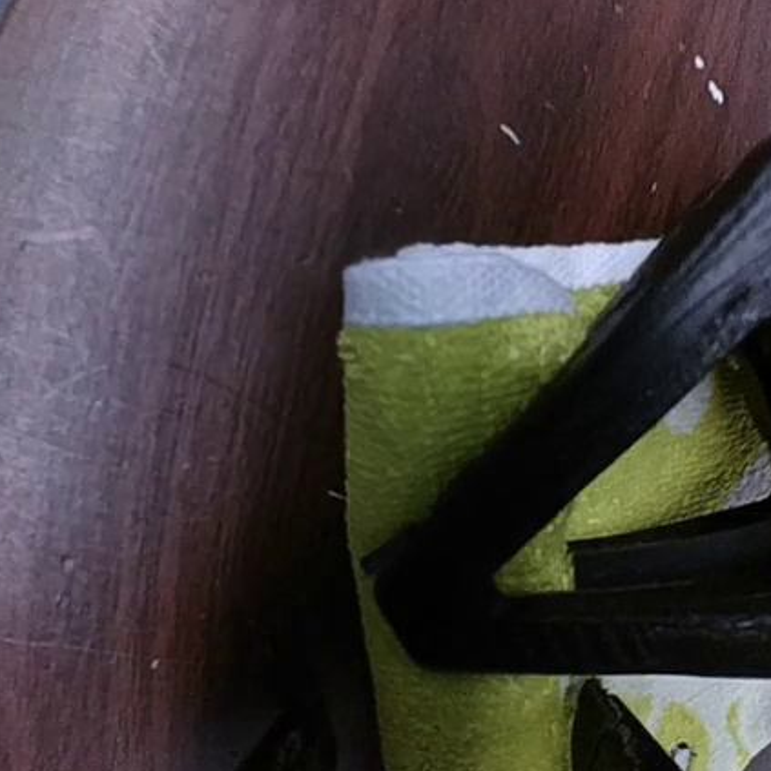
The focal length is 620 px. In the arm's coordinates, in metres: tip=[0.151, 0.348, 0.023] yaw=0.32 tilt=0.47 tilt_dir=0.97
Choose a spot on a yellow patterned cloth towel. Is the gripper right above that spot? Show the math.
Yellow patterned cloth towel: pixel (456, 332)
Spot straight below the gripper: (456, 728)
Offset right in the image ≈ -0.004 m
Offset up in the image ≈ 0.065 m
Image right, in the arm's axes = (cos(yaw), sin(yaw)) = (cos(0.32), sin(0.32)) = (0.949, 0.315)
Image up, in the arm's axes = (-sin(yaw), cos(yaw)) = (-0.315, 0.949)
Move = offset right × image right + offset up × image up = -0.004 × (0.949, 0.315) + 0.065 × (-0.315, 0.949) = (-0.024, 0.060) m
Goal = tip + move = (0.151, 0.348) + (-0.024, 0.060) = (0.127, 0.408) m
Length of the move = √((-0.024)² + 0.060²) = 0.065 m
Lined up (within 0.02 m)? 0.065 ≥ 0.02, so no
